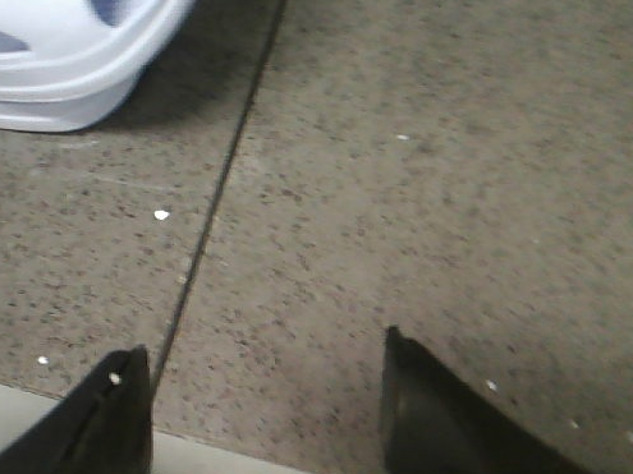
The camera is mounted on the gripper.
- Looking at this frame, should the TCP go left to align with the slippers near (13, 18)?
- Yes
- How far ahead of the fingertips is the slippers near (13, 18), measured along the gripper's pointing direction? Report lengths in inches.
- 6.0 inches
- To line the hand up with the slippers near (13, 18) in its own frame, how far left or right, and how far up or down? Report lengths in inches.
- 3.7 inches left and 2.3 inches up
